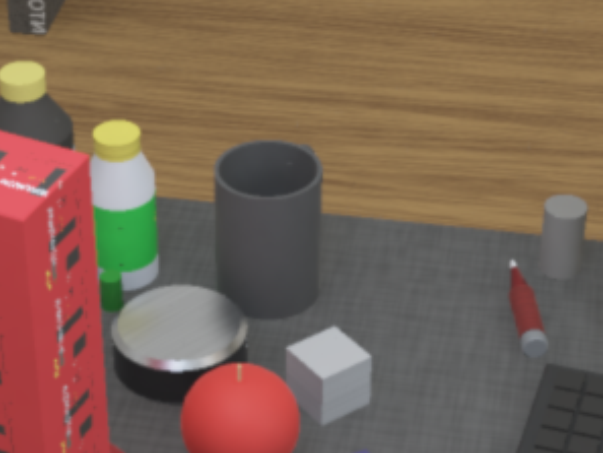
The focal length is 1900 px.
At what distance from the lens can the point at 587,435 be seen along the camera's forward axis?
112.9cm

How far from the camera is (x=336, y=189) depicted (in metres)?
2.640

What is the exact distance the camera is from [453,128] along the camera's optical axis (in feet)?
9.089

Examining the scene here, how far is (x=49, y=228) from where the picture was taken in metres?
0.834

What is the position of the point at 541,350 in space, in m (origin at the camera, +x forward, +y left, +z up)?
(1.208, -0.150, -0.078)

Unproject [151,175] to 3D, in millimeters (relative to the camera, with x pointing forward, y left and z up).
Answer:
(1238, 98, 33)

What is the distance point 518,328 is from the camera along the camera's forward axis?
48.03 inches

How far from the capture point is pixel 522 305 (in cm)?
123.1

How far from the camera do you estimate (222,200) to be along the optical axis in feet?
3.957

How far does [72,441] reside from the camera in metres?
0.910

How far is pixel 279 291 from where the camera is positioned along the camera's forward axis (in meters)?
1.230
